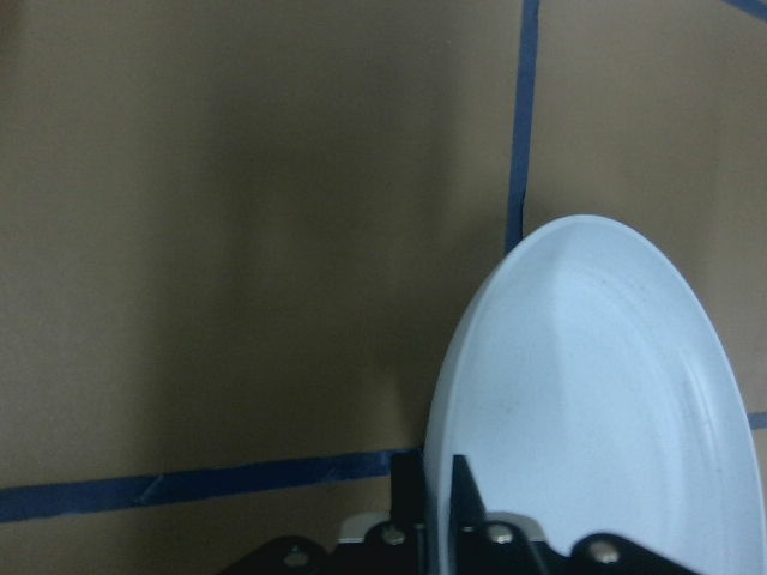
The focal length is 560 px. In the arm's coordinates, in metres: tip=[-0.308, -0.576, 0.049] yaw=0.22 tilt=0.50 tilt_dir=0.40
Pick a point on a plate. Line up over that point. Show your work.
Plate: pixel (587, 398)
Where the gripper would land: (354, 442)
Gap right in the image ≈ 0.097 m
Gap up in the image ≈ 0.009 m
Image right, in the arm's axes = (cos(yaw), sin(yaw)) = (cos(0.22), sin(0.22)) = (0.976, 0.218)
Image up, in the arm's axes = (-sin(yaw), cos(yaw)) = (-0.218, 0.976)
Move = gap right · image right + gap up · image up = 0.097 · (0.976, 0.218) + 0.009 · (-0.218, 0.976) = (0.093, 0.030) m
Target = tip + move = (-0.308, -0.576) + (0.093, 0.030) = (-0.215, -0.546) m
Length of the move = √(0.093² + 0.030²) = 0.098 m
Lined up to begin with (within 0.02 m)? 0.098 ≥ 0.02, so no
